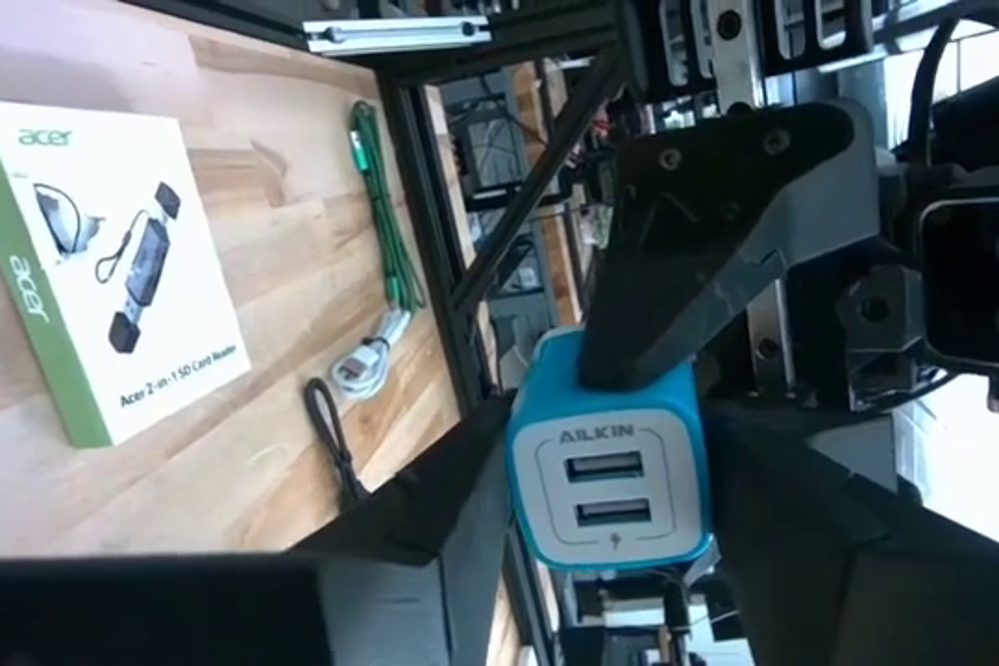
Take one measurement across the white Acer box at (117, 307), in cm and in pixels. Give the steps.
Physical span: about 11.5 cm
Edge pixels: (57, 107), (153, 424)
Apparent span = sqrt((153 - 57)^2 + (424 - 107)^2) = 331 px
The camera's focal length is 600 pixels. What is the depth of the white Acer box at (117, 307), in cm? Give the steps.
Distance = focal length * physical span / apparent span = 600 * 11.5 / 331 = 20.8 cm
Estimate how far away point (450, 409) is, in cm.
58.5
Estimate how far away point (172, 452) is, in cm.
25.0
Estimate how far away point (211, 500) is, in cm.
26.7
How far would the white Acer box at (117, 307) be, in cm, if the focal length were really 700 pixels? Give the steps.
Distance = focal length * physical span / apparent span = 700 * 11.5 / 331 = 24.3 cm
